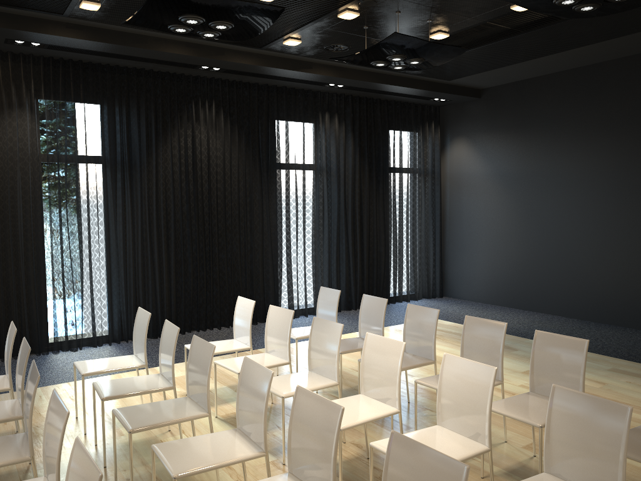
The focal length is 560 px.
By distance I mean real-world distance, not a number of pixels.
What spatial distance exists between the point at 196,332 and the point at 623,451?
6.12 meters

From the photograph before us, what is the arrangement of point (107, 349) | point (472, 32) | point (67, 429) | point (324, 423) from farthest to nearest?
point (107, 349)
point (472, 32)
point (67, 429)
point (324, 423)

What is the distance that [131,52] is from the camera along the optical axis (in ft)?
21.0

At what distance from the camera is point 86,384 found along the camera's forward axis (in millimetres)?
5437

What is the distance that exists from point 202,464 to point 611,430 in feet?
6.10

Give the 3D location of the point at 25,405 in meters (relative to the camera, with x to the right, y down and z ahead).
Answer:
(-1.65, 0.92, 3.11)

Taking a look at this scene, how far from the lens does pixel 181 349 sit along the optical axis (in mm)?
6766

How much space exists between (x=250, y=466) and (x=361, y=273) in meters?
5.56

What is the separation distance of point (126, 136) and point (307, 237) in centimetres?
303

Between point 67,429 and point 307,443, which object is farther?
point 67,429

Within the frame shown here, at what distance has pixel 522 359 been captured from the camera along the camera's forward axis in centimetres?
611

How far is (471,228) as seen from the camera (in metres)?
9.79

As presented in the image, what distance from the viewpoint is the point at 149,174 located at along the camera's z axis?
720 centimetres

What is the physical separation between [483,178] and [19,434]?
26.6 ft

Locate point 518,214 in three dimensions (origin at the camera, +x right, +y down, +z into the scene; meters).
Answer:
(3.20, -0.42, 8.96)

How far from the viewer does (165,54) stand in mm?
6506

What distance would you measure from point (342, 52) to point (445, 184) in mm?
3967

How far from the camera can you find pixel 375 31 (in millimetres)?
6234

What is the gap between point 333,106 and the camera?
868 centimetres

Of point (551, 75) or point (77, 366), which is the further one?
point (551, 75)

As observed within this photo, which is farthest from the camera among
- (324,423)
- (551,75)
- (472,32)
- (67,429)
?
(551,75)

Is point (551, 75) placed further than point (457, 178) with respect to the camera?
No

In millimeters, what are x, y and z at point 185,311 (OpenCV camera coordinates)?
(-1835, 967, 7552)
